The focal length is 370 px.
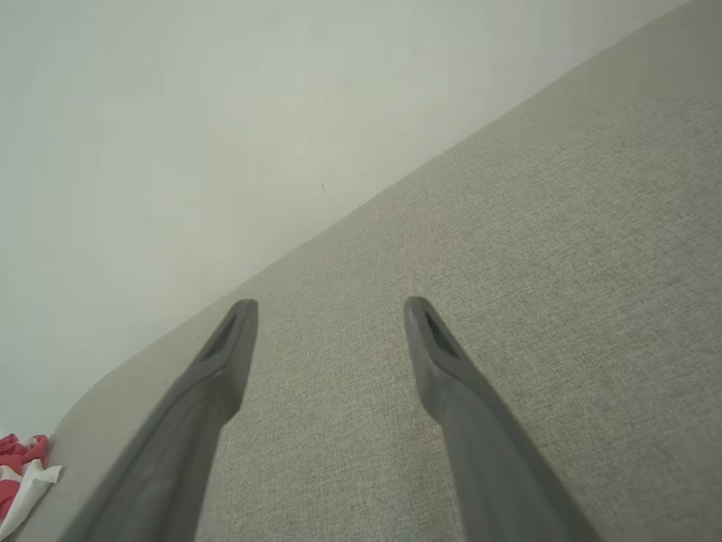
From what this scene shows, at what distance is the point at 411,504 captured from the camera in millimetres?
157

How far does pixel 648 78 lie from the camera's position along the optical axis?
291 millimetres

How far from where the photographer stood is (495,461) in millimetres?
61

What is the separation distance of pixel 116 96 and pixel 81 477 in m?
0.514

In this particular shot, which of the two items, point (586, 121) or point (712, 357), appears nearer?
point (712, 357)

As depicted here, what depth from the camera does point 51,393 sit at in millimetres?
853

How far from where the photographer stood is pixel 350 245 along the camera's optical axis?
0.368 m

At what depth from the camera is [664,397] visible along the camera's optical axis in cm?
13.6

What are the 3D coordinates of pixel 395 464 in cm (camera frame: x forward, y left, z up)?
(17.3, -1.7, -9.4)

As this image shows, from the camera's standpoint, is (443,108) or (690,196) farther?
(443,108)

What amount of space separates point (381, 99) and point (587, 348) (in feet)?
1.591

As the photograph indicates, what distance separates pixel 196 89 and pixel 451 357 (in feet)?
1.948

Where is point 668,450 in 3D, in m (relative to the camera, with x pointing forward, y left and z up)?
(0.125, -0.108, -0.063)

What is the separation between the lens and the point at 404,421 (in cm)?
18.6

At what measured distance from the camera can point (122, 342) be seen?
0.771 m

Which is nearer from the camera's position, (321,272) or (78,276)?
(321,272)

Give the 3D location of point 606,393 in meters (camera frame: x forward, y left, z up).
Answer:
(0.147, -0.099, -0.049)

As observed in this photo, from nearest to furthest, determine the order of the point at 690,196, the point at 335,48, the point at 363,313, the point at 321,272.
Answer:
the point at 690,196
the point at 363,313
the point at 321,272
the point at 335,48

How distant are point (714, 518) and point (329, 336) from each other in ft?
0.698

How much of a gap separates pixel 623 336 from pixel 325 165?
508mm

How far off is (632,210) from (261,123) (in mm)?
503

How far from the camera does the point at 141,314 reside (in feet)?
2.407

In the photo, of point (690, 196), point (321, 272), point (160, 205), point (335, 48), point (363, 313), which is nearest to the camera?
point (690, 196)
